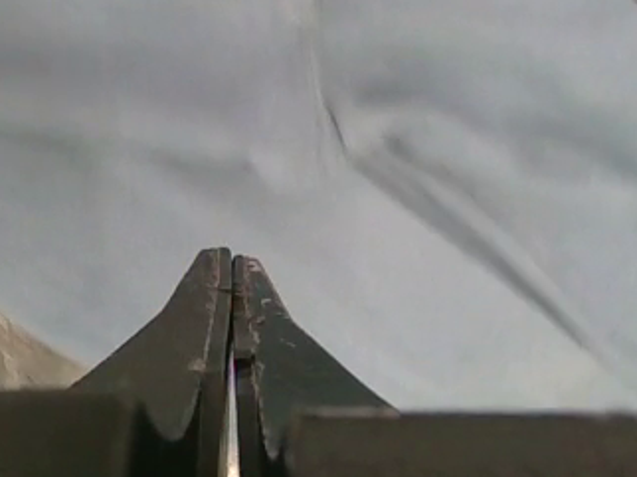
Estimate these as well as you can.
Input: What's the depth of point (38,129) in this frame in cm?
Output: 23.8 centimetres
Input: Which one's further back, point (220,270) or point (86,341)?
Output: point (86,341)
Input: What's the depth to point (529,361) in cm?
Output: 33.0 centimetres
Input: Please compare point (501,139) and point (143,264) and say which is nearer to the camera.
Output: point (143,264)
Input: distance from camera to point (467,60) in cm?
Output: 29.1 centimetres
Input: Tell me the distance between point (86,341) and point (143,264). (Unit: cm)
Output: 3.2 centimetres
